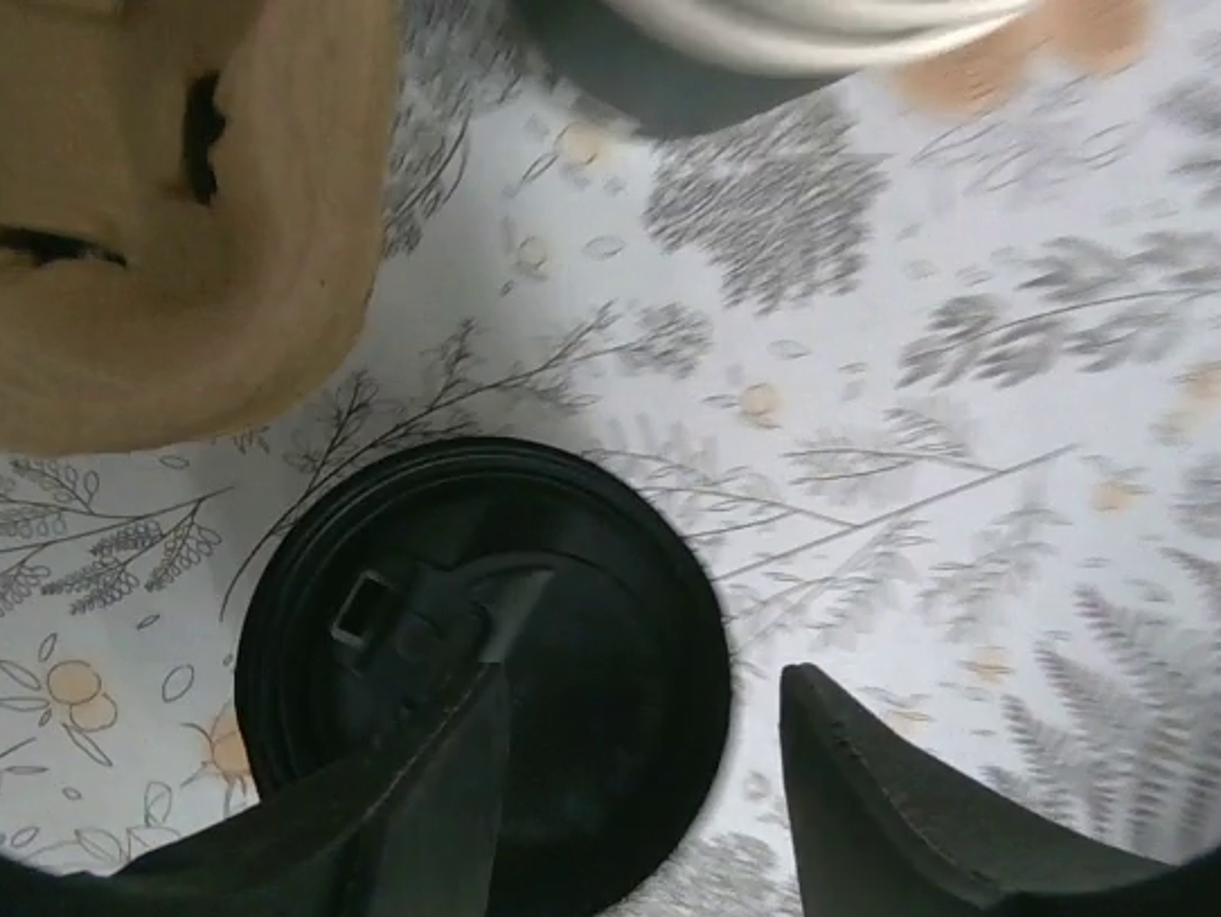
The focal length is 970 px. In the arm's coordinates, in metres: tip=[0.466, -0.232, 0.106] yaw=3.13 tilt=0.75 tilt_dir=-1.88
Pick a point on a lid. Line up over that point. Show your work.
Lid: pixel (480, 523)
Where the gripper would land: (588, 607)
Gap right in the picture ~ -0.021 m
Gap up in the picture ~ 0.018 m
Picture right, in the arm's axes = (cos(yaw), sin(yaw)) = (cos(3.13), sin(3.13)) = (-1.000, 0.012)
Picture up, in the arm's axes = (-sin(yaw), cos(yaw)) = (-0.012, -1.000)
Move = gap right * picture right + gap up * picture up = -0.021 * (-1.000, 0.012) + 0.018 * (-0.012, -1.000) = (0.021, -0.018) m
Goal = tip + move = (0.466, -0.232) + (0.021, -0.018) = (0.487, -0.250) m
Distance to move = sqrt(0.021**2 + (-0.018)**2) = 0.028 m
Lined up to begin with (within 0.02 m)? 0.028 >= 0.02, so no
